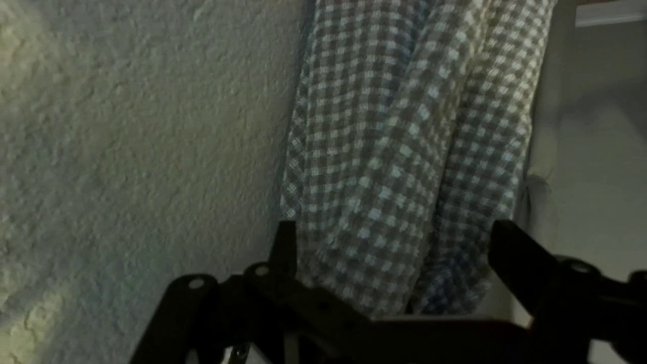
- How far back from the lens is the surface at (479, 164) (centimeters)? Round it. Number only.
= 19
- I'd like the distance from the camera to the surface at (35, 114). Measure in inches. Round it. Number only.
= 5
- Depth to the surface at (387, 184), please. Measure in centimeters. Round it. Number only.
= 17
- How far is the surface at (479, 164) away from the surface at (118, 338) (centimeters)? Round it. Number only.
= 18
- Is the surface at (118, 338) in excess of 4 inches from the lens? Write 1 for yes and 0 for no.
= 1
